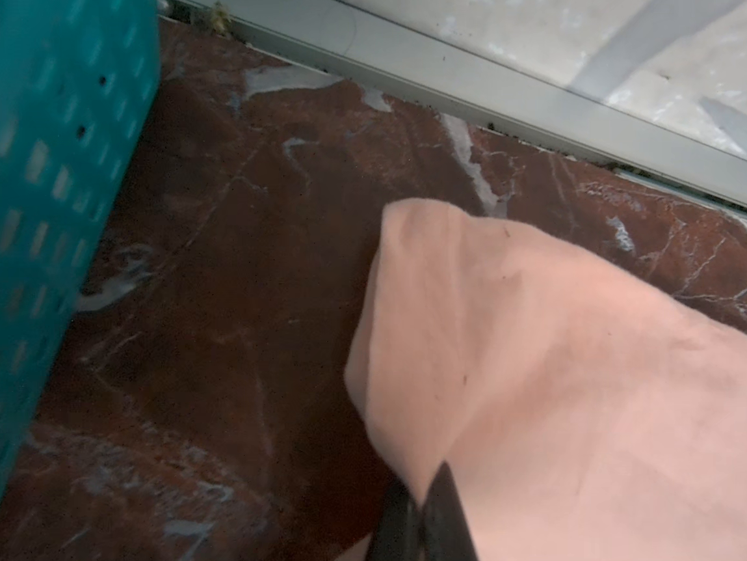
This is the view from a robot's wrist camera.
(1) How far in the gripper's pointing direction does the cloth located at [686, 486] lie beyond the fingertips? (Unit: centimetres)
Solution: 3.3 cm
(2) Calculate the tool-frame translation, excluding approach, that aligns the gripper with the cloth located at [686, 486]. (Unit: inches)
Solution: right 3.5 in; down 1.8 in
